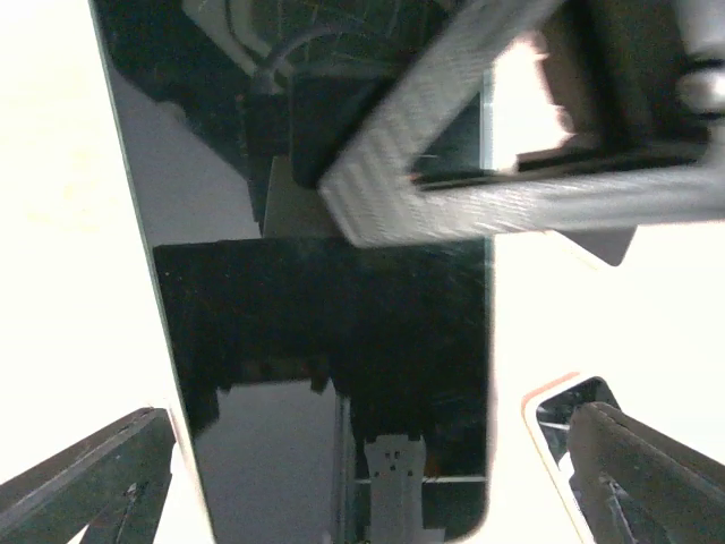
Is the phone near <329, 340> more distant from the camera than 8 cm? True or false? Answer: True
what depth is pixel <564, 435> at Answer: 32.5 cm
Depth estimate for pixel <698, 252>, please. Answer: 40.9 cm
